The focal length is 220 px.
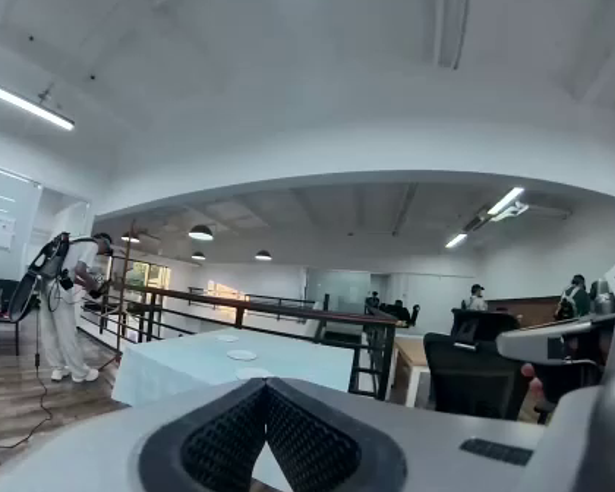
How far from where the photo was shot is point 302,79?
2.273m

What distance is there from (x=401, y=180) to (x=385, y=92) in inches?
37.18

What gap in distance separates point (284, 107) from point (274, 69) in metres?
0.609

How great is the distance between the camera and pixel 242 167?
2.178 m

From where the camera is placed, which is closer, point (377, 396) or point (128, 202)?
point (377, 396)

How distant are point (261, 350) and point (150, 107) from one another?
3.886 metres

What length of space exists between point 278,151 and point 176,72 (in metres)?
1.957

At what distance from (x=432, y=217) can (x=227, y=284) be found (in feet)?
21.852

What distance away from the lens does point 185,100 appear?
2.744m

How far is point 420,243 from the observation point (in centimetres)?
673.6

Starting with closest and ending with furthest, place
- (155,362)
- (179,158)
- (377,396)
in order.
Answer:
(155,362) < (377,396) < (179,158)

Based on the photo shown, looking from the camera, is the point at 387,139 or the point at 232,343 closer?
the point at 232,343

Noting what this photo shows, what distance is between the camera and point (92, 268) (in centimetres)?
148.9

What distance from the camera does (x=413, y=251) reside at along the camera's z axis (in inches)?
265.29

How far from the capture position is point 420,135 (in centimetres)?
179.7

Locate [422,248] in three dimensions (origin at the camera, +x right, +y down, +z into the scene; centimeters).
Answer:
(354.4, 1.8, 669.2)

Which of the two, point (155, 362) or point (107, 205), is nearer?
point (155, 362)

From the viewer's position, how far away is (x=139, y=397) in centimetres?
66.3

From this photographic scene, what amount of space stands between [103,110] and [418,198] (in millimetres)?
6202

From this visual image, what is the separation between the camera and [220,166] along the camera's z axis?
2276 millimetres

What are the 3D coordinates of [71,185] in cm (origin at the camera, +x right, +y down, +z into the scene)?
(-380.7, -117.0, 236.7)

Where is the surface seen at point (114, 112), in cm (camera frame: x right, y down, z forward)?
(-276.2, -217.2, 233.4)

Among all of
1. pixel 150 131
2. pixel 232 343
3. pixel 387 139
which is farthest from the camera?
pixel 150 131
